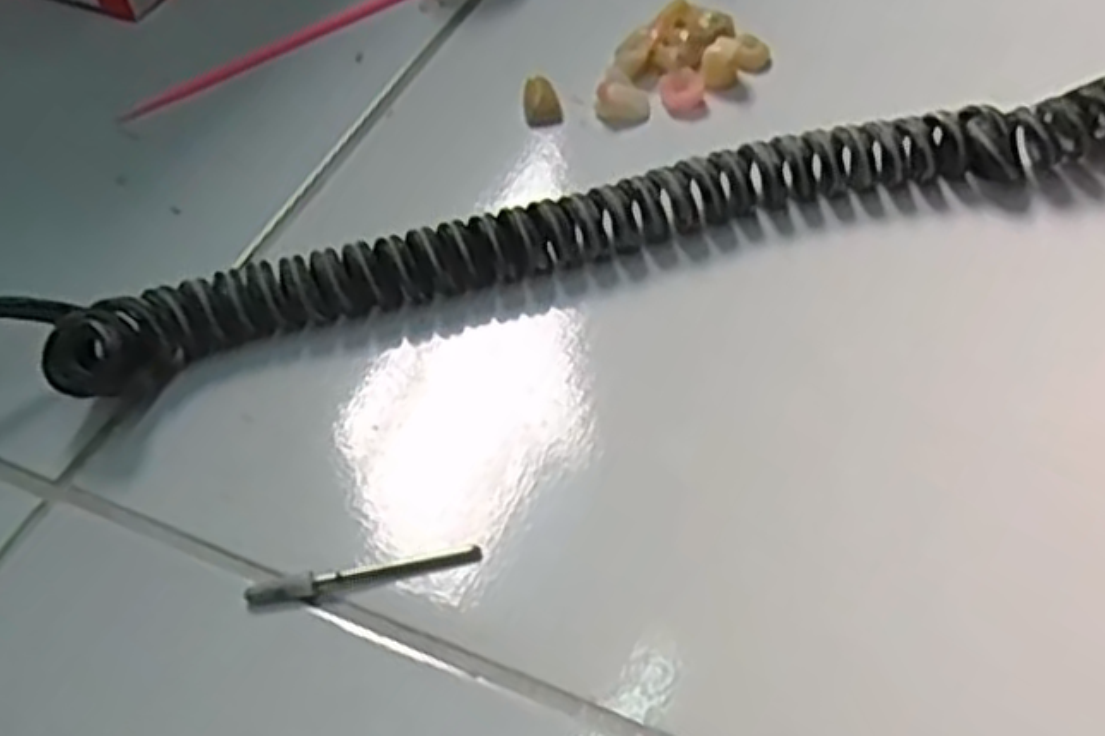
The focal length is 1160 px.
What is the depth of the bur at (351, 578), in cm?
22.6
